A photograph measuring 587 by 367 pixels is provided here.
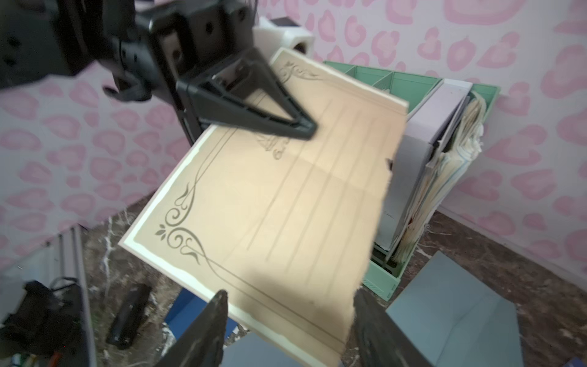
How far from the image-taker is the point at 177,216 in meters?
0.12

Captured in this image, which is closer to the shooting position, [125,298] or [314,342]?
[314,342]

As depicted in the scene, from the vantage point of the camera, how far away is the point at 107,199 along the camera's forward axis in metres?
0.64

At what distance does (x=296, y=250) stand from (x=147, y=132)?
710mm

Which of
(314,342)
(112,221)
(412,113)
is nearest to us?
(314,342)

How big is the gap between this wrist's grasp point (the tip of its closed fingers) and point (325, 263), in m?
0.03

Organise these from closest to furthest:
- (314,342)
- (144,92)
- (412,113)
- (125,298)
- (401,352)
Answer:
(401,352), (314,342), (144,92), (412,113), (125,298)

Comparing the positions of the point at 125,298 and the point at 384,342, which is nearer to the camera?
the point at 384,342

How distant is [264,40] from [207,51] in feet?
0.24

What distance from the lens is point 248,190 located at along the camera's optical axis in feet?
0.43

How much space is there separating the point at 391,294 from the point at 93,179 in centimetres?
81.2

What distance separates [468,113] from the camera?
28.9cm

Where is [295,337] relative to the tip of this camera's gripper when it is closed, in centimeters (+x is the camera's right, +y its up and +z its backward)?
(0.1, -2.1, -0.8)

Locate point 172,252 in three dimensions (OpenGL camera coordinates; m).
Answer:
(-0.067, -0.036, -0.116)

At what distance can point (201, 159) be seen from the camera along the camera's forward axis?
137 mm

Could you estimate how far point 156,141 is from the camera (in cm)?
66.3

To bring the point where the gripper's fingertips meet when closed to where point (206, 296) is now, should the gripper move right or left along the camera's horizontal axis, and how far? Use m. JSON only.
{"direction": "left", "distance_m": 0.045}

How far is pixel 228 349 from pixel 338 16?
2.250ft

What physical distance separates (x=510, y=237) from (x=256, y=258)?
1.948 feet

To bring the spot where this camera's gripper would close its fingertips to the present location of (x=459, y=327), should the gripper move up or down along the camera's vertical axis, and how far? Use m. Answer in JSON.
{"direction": "down", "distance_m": 0.174}

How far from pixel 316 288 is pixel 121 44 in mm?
203

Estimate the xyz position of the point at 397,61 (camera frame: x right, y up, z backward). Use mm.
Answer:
(226, 243, -437)

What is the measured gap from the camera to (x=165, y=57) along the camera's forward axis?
119 millimetres

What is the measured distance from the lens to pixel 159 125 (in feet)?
2.13

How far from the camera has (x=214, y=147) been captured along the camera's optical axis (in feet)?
0.46

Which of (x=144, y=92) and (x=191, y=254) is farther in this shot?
(x=144, y=92)

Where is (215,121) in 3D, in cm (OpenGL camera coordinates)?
(-5.2, 4.0, -14.1)
